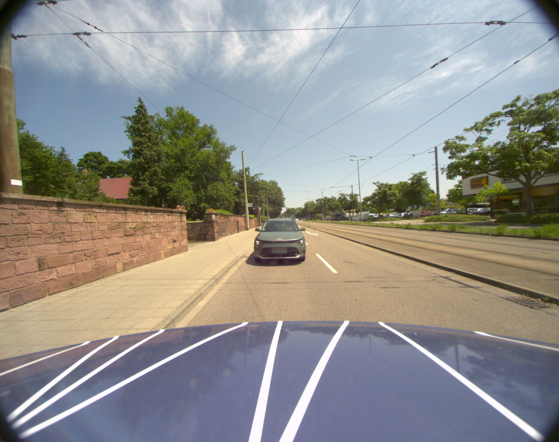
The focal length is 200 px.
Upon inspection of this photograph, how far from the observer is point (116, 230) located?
550cm

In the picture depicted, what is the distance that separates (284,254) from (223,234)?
11.5 metres

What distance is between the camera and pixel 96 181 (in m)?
22.2

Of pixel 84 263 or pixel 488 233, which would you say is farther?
pixel 488 233

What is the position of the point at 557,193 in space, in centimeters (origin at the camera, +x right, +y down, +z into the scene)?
(3068, -329, 2174)

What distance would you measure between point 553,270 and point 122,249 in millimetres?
11586

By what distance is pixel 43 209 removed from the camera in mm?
3809

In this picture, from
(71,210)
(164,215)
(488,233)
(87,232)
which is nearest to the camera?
(71,210)

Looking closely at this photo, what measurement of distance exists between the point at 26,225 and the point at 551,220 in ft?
93.9

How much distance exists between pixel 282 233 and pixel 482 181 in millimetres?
34914

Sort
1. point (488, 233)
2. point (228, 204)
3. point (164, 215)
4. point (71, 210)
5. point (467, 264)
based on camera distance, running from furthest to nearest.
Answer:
point (228, 204) → point (488, 233) → point (164, 215) → point (467, 264) → point (71, 210)

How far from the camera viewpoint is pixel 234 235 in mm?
18856

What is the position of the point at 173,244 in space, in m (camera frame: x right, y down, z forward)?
(-4.49, 0.88, 8.26)

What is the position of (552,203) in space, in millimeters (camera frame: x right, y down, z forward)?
(36180, -2660, 26149)

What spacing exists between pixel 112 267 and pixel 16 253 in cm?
201

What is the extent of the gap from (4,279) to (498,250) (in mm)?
13837

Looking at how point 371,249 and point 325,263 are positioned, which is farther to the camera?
point 371,249

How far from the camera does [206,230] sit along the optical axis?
13920mm

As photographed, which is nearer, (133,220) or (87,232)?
(87,232)

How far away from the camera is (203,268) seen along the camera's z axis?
6378 mm

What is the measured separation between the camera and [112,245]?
5.34 metres

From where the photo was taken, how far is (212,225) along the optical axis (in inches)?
546

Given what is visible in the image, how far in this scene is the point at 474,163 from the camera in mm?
19862
